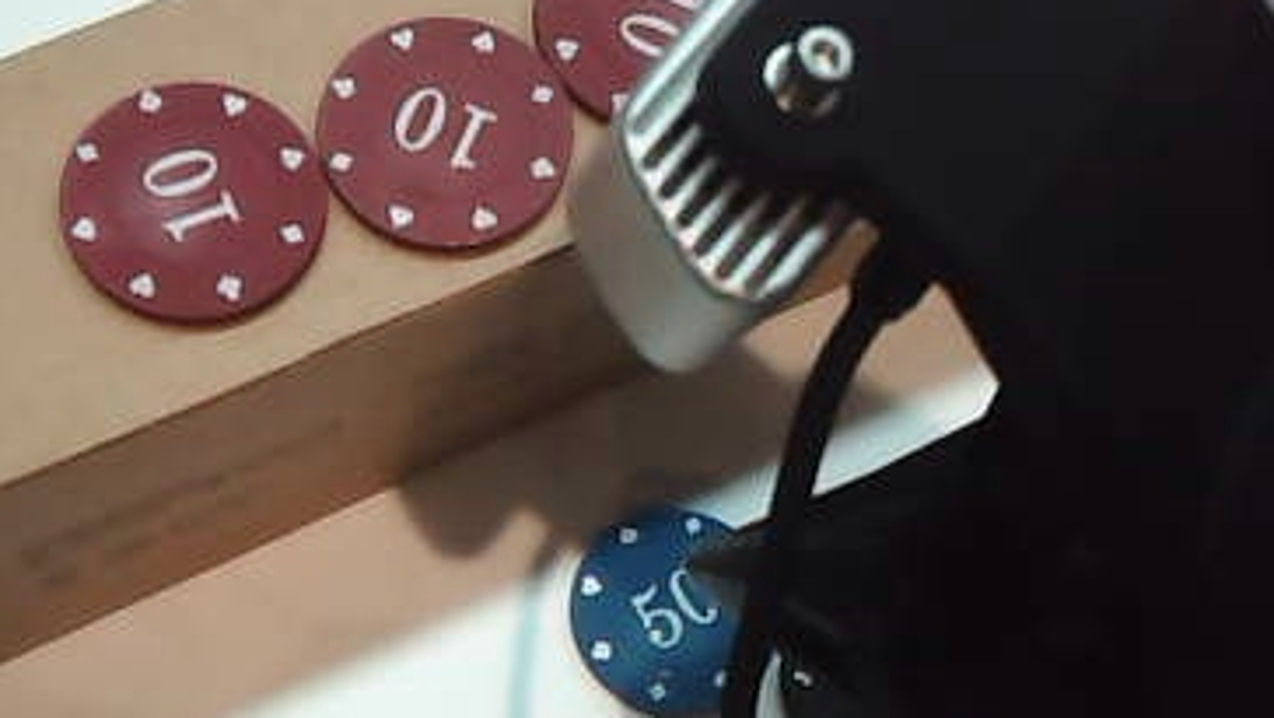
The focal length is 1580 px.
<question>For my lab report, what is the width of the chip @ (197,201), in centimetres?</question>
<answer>3.9 cm</answer>
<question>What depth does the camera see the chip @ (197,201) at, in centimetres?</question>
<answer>23.3 cm</answer>
